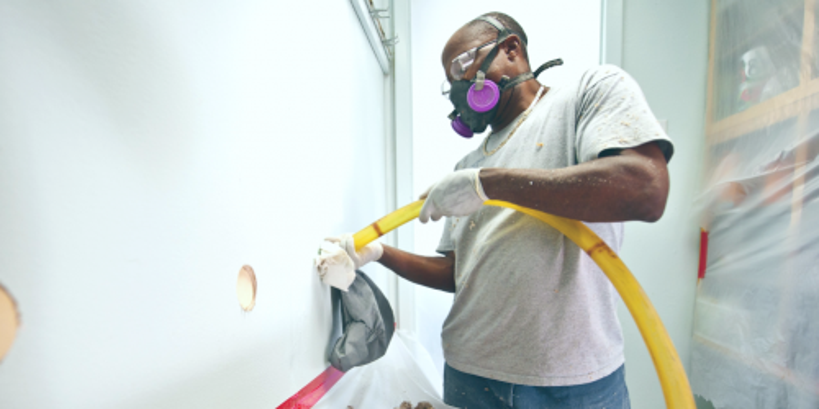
Less than 1 m between the lens and the white work glove at pixel <343, 260>?

Yes

Estimate how far the gray t-shirt at pixel <533, 259> lies from the white work glove at pixel <343, 260> in the physical scene. Tell me briefly.

Approximately 0.37 m.

Between pixel <619, 192> and pixel <53, 293>, how far is it? Tell me briefly.

Around 0.69 m.

Now find how far pixel <12, 256> is from pixel <569, 280>. Tell me briefly.

Approximately 0.77 m.

I'd like to know which is nearer the camera: the gray t-shirt or pixel <53, 293>. Tell me briefly.

Pretty sure it's pixel <53, 293>.

Compare the depth of pixel <569, 280> and pixel <12, 256>; which is closer to the camera? Tell me briefly.

Closer: pixel <12, 256>

